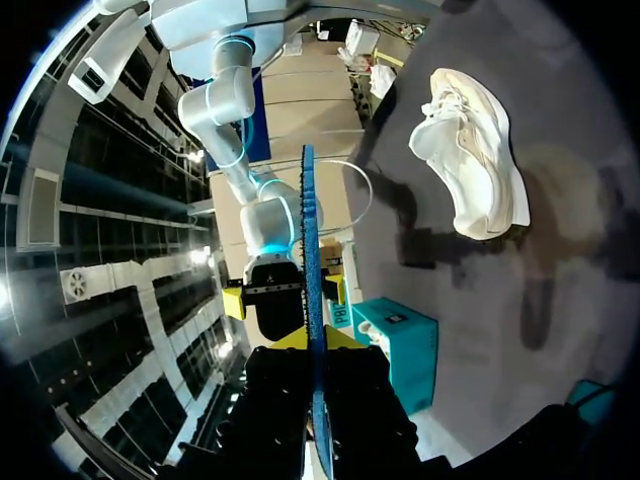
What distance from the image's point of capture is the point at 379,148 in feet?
2.136

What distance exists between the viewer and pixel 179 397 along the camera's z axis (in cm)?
346.2

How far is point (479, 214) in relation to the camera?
20.4cm

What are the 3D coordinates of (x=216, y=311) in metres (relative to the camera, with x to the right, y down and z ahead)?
(-3.422, 2.341, 6.197)

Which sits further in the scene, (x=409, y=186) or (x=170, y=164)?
(x=170, y=164)

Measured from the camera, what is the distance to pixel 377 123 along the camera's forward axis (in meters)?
0.617

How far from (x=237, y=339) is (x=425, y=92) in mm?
7765

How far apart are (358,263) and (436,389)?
742 millimetres

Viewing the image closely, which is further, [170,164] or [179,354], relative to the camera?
[170,164]

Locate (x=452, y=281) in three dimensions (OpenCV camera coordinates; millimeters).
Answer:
(286, 87, 394)

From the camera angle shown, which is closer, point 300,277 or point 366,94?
point 300,277

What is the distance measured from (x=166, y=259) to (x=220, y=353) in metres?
3.753

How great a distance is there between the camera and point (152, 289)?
12.429ft

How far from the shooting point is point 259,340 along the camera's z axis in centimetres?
248.7

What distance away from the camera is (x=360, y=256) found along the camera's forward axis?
1062 mm

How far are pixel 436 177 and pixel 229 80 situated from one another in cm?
51.8

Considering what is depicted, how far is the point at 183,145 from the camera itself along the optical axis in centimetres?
506.3

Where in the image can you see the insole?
[310,260]
